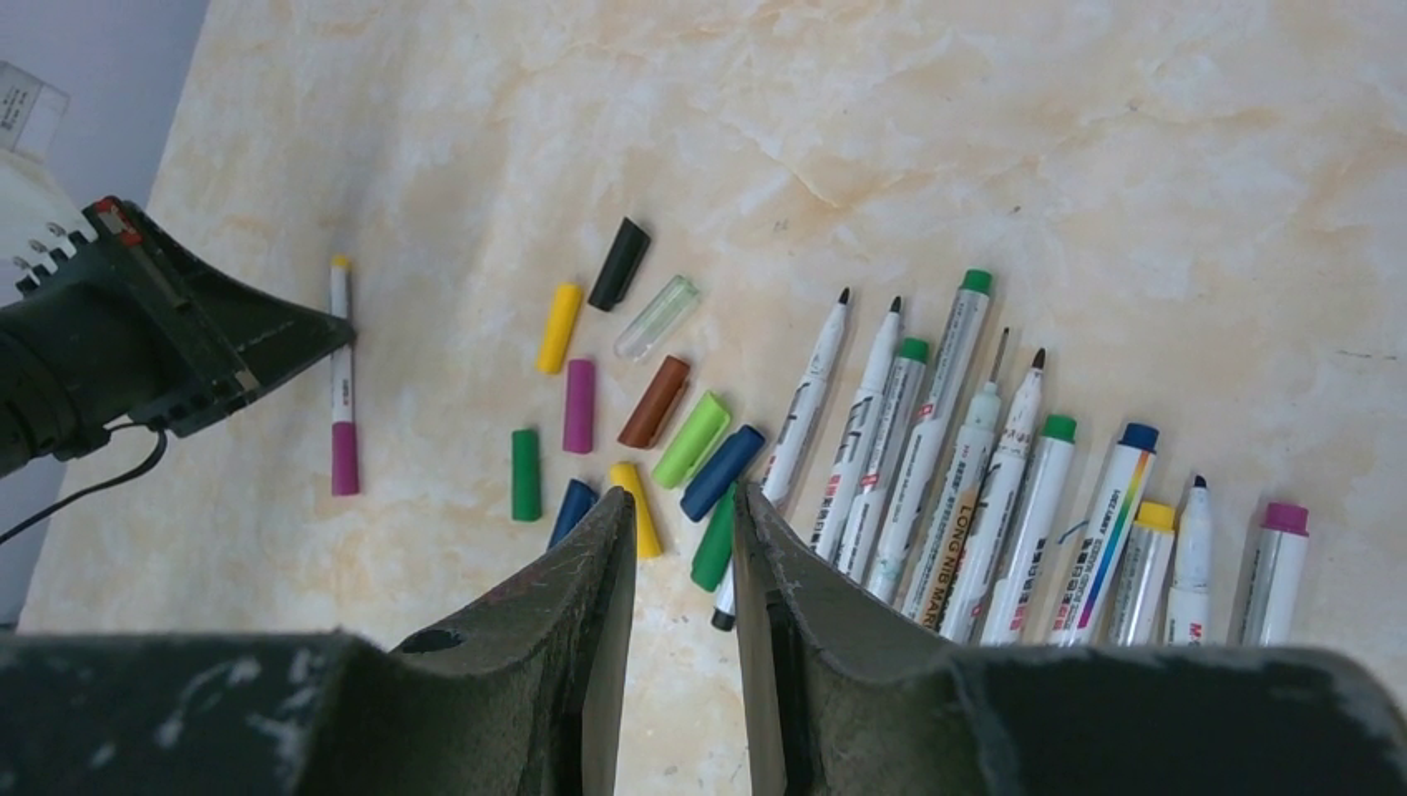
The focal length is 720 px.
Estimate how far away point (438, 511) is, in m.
0.357
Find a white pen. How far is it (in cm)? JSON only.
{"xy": [798, 427], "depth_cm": 26.3}
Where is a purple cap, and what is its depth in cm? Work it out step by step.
Position in the image: (578, 430)
Endpoints: (577, 453), (580, 359)
Size in the image = √((580 - 577)² + (453 - 359)²) = 94 px
Actual size ≈ 4.2 cm
Depth = focal length × actual size / size in the image = 720 × 4.2 / 94 = 32.2 cm
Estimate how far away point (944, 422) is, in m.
0.239
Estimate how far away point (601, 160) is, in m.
0.338
